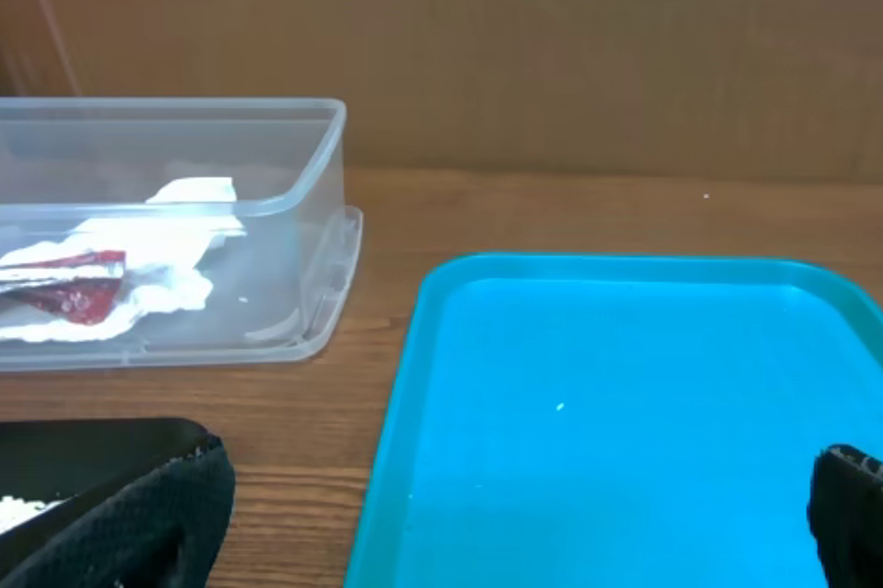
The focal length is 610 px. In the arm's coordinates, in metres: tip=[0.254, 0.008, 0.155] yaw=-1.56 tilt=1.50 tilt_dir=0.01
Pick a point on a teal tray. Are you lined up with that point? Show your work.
Teal tray: at (607, 372)
Where the gripper would land if lowered straight down: below the image
Offset right in the image ≈ 0.054 m
Offset up in the image ≈ 0.209 m
Image right, in the arm's axes = (cos(yaw), sin(yaw)) = (cos(-1.56), sin(-1.56)) = (0.011, -1.000)
Image up, in the arm's axes = (-sin(yaw), cos(yaw)) = (1.000, 0.011)
Move = offset right × image right + offset up × image up = 0.054 × (0.011, -1.000) + 0.209 × (1.000, 0.011) = (0.210, -0.052) m
Goal = tip + move = (0.254, 0.008) + (0.210, -0.052) = (0.464, -0.044) m
Length of the move = √(0.210² + (-0.052)²) = 0.216 m
Lined up (within 0.02 m)? 0.216 ≥ 0.02, so no
